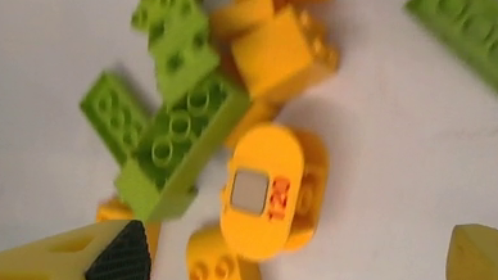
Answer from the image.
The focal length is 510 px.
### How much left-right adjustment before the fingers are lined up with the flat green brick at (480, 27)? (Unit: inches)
Right 3.3 in

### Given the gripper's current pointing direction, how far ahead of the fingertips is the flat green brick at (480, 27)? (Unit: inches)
~5.6 in

